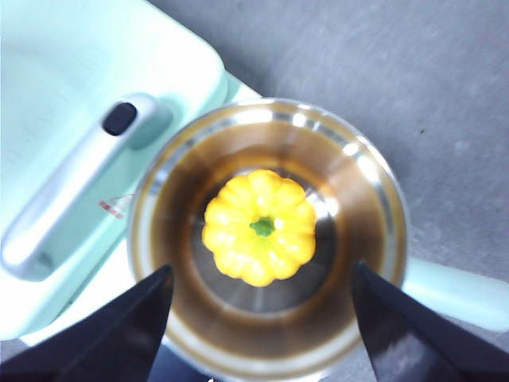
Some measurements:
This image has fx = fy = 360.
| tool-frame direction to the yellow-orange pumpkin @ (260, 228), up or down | down |
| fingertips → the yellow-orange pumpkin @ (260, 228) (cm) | 10.7 |
